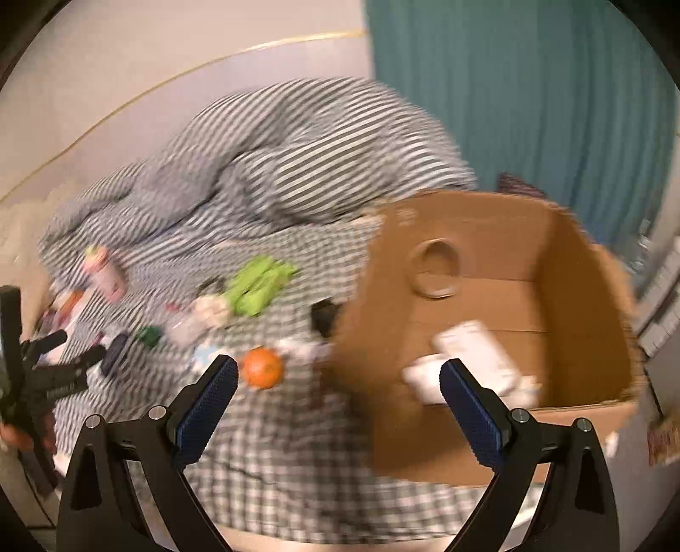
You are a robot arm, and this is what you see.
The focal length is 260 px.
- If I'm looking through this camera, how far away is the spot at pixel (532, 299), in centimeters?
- Relative to the camera, the spot at pixel (532, 299) sits at a depth of 32.9 centimeters.
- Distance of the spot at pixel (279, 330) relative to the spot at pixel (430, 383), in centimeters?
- Straight-line distance, the spot at pixel (430, 383) to the spot at pixel (279, 330): 23.6 centimeters.
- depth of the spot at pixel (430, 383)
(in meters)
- The distance between the lens and the spot at pixel (430, 383) is 0.245 meters.
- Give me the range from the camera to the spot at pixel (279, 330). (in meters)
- The estimated depth of the spot at pixel (279, 330) from the camera is 0.388 meters.
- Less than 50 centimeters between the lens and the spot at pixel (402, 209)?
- Yes.
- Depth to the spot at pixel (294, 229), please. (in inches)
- The spot at pixel (294, 229) has a depth from the camera of 21.5 inches.
